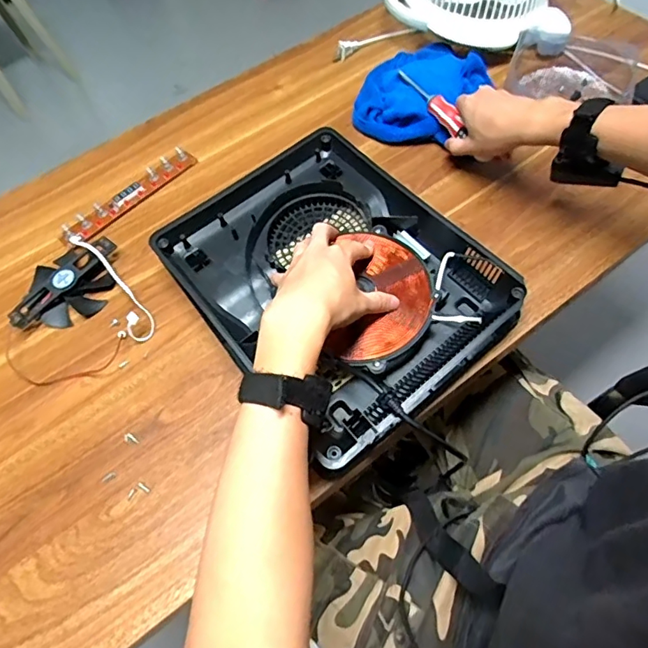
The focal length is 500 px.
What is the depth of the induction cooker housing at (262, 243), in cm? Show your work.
Edge pixels: (254, 170), (431, 403)
True span across the line of sight ~ 32.7 cm
Span in the image = sqrt((431 - 254)**2 + (403 - 170)**2) = 293 px
Distance = focal length * true span / span in the image = 500 * 32.7 / 293 = 55.8 cm
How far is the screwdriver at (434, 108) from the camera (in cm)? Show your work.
Edge pixels: (402, 70), (462, 138)
True span across the line of sight ~ 12.2 cm
Span in the image = sqrt((462 - 402)**2 + (138 - 70)**2) = 91 px
Distance = focal length * true span / span in the image = 500 * 12.2 / 91 = 67.0 cm
